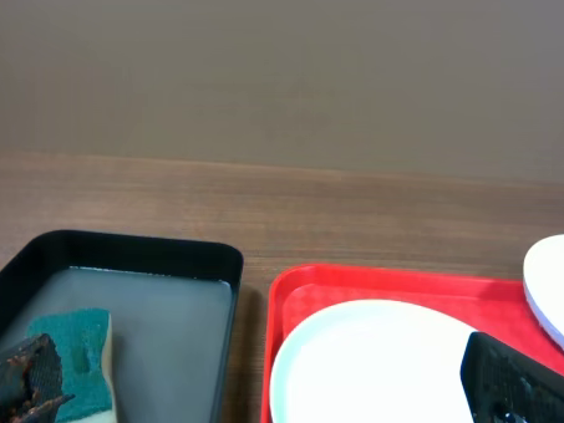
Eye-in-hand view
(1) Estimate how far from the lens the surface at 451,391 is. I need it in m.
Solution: 0.288 meters
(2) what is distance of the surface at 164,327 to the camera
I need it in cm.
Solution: 31.5 centimeters
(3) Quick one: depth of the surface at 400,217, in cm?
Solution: 50.8 centimeters
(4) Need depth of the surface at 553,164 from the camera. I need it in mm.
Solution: 637 millimeters
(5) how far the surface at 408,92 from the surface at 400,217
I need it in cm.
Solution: 18.7 centimeters
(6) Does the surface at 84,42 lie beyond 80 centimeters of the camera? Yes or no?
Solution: no
